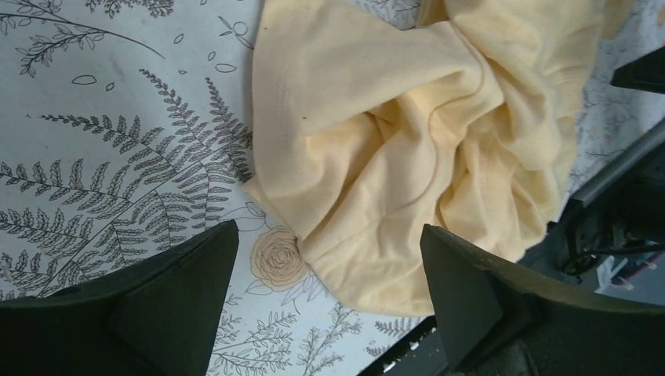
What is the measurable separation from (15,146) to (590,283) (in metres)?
0.481

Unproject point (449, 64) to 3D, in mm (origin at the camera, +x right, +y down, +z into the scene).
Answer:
(55, -60, 159)

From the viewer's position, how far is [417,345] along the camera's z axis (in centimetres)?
26.4

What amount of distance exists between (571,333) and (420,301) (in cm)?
19.5

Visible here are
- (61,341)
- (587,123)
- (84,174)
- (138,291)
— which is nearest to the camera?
(61,341)

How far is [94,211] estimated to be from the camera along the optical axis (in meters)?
0.153

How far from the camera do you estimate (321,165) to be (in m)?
0.181

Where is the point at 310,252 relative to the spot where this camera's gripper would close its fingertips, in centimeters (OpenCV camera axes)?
(-1.2, 1.7, 4.9)

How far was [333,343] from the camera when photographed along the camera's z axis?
228 mm

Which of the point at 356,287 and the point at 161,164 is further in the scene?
the point at 356,287

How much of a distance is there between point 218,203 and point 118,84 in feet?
0.230

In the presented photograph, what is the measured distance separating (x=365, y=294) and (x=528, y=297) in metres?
0.154

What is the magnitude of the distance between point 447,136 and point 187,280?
0.163m

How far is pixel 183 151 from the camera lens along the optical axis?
0.541 feet

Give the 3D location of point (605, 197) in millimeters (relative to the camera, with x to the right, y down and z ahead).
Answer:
(272, 6, 335)

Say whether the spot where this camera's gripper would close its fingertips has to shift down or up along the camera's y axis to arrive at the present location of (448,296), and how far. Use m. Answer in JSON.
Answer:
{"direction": "down", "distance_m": 0.018}

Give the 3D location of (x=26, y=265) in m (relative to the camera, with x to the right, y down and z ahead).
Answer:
(-0.134, 0.032, 0.145)

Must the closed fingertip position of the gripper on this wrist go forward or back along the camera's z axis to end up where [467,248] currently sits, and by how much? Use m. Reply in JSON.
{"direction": "back", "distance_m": 0.039}

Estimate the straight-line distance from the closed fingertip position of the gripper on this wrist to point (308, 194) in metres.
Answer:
0.040

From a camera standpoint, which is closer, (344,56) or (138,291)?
(138,291)

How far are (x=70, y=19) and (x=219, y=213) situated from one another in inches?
4.08

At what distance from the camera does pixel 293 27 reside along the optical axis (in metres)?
0.175

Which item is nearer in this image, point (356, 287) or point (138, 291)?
point (138, 291)

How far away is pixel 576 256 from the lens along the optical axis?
331 millimetres

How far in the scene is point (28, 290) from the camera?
0.484 feet

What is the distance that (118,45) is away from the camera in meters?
0.146

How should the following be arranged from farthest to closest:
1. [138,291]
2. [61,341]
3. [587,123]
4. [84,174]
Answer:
[587,123]
[84,174]
[138,291]
[61,341]
